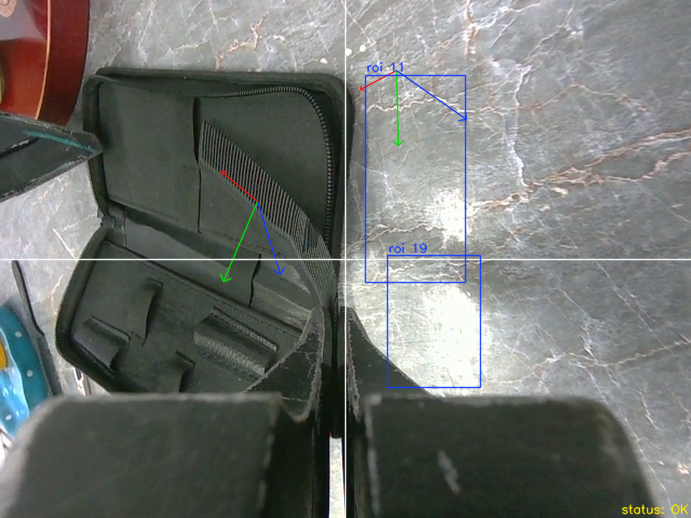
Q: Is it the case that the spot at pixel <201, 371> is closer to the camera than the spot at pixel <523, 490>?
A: No.
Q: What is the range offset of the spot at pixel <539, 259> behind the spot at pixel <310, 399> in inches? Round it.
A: 3
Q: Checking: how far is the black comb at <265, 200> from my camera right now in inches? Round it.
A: 8
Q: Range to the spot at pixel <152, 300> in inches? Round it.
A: 11
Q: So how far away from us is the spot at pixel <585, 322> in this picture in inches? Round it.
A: 6
